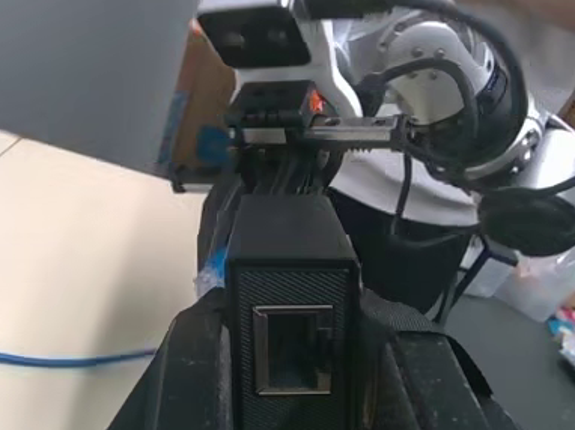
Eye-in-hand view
For this image, is point [181, 387] less than 0.03 meters away from the camera?
no
Which of point [175, 397] or point [462, 164] is the shorter distance from the camera?
point [175, 397]
how far is it point [277, 182] to point [450, 394]
Round it.
~0.20 meters
Estimate the real-world distance between point [175, 397] and point [235, 29]. Round it.
~0.18 meters
What's the depth of point [473, 185] in this frame? Round it.
~0.39 meters
